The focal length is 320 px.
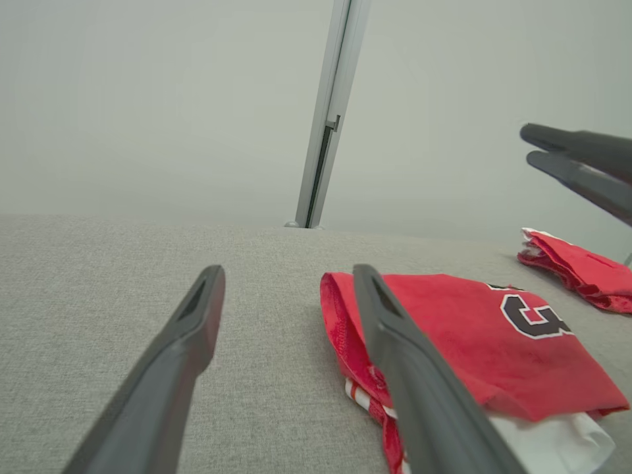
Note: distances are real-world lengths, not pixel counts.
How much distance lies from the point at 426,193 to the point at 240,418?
0.760 metres

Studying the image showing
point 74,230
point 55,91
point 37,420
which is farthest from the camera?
point 55,91

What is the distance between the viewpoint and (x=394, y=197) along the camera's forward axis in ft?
2.730

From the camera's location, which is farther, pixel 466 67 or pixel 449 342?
pixel 466 67

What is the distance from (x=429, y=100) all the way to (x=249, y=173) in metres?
0.432

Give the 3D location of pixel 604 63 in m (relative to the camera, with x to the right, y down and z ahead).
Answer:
(0.671, -0.405, 0.770)

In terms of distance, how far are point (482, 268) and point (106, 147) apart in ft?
2.403

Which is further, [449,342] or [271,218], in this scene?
[271,218]

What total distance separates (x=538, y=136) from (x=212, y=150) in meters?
0.625

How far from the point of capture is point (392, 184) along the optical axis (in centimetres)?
81.3

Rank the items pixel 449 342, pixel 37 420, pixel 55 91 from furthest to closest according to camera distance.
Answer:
pixel 55 91, pixel 449 342, pixel 37 420

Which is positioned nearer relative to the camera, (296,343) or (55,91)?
(296,343)

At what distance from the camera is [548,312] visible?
28.2cm

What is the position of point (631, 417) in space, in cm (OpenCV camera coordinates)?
(26.4, 15.0, 26.2)

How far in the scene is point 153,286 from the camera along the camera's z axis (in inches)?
11.35

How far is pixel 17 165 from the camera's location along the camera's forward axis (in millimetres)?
622

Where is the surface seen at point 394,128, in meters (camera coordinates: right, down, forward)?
(0.176, -0.246, 0.751)

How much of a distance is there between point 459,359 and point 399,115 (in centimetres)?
62.3

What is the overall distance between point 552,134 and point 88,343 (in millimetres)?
338

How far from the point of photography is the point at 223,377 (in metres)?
0.216

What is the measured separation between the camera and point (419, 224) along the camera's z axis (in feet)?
2.891

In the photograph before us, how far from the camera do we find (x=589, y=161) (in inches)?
7.24

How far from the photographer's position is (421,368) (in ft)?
0.219
